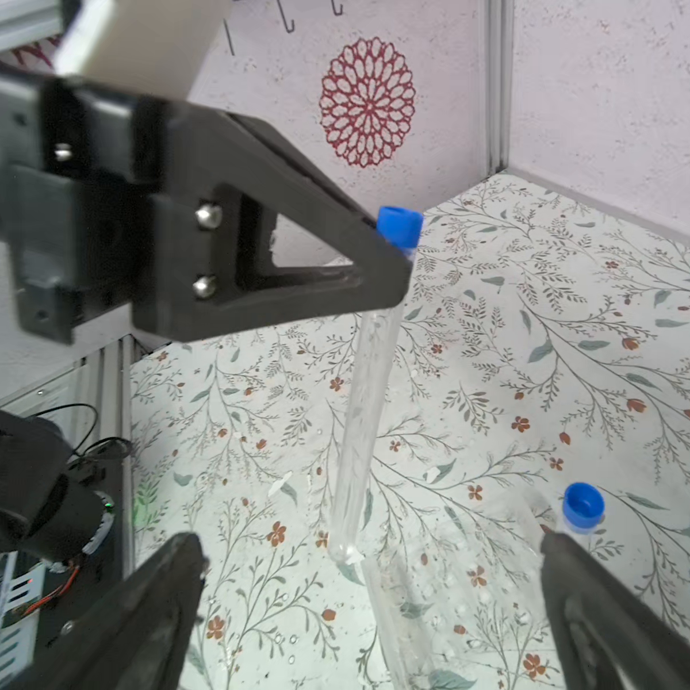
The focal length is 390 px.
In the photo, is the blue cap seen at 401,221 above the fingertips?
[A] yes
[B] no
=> A
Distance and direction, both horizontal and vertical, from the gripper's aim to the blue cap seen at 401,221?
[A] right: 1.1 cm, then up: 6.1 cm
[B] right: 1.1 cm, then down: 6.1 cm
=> A
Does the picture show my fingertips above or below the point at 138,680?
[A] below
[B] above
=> B
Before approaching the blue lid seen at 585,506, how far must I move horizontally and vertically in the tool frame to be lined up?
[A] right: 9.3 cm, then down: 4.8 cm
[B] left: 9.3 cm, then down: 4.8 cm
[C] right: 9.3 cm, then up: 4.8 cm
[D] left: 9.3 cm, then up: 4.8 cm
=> A
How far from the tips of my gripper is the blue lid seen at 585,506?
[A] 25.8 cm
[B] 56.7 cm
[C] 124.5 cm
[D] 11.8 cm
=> D
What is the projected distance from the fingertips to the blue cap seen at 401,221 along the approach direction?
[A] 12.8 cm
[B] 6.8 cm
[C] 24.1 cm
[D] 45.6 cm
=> B
